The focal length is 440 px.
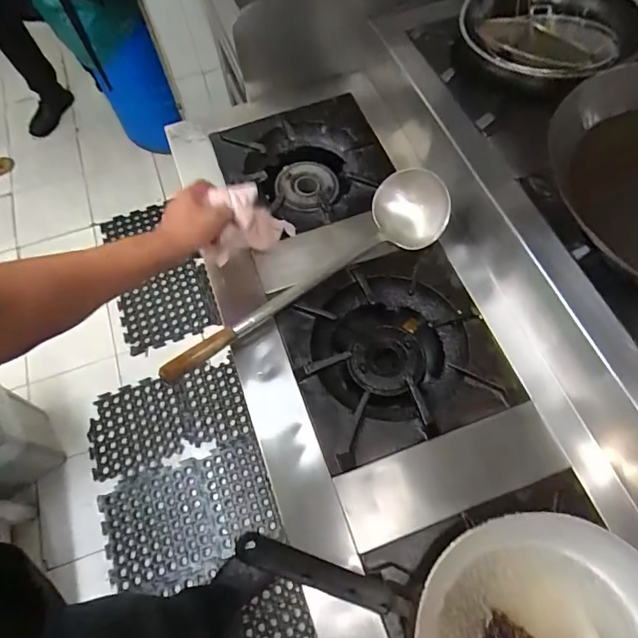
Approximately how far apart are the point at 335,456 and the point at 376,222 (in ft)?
1.30

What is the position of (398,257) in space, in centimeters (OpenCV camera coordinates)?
(13.0, -10.0, 72.2)

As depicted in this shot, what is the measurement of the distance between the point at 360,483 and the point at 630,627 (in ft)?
1.07

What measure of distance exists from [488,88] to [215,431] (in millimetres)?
1149

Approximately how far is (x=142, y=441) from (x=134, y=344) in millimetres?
331

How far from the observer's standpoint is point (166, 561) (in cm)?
122.5

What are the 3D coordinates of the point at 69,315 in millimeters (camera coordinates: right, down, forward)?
(-268, -4, 479)

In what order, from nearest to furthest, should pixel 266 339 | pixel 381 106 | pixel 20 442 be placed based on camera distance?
pixel 266 339 < pixel 381 106 < pixel 20 442

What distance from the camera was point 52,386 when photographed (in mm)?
1434

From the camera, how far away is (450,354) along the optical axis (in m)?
0.70

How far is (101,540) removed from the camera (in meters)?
1.25

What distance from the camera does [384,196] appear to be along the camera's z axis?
2.398ft

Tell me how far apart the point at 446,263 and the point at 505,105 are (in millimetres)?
260

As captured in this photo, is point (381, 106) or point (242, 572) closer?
point (381, 106)

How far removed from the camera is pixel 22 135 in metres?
1.81

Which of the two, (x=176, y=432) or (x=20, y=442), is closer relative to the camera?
(x=20, y=442)

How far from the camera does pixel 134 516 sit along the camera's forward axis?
1271 mm

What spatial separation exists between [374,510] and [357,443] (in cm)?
8.7

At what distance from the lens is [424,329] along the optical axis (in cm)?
84.5

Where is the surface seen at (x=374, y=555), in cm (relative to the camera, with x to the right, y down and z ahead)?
(6.9, 29.3, 54.2)

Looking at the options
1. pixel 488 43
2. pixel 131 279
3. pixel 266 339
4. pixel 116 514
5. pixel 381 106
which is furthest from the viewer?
pixel 116 514

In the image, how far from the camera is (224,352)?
1480 millimetres

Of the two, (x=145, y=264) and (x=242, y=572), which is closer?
(x=145, y=264)
